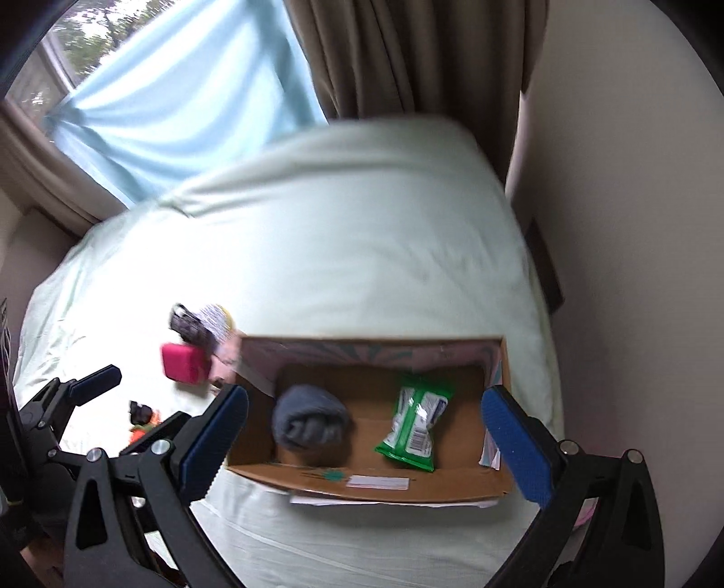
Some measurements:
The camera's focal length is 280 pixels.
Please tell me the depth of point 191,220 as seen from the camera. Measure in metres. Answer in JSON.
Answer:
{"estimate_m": 0.60}
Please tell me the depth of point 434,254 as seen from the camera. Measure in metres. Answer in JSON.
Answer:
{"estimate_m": 0.42}
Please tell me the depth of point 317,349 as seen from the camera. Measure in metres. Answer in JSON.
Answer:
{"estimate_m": 0.32}
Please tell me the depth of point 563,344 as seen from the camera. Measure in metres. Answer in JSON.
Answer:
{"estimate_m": 0.53}
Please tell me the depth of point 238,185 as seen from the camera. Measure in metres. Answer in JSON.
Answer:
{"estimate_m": 0.58}
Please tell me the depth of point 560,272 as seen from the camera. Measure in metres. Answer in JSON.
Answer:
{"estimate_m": 0.52}
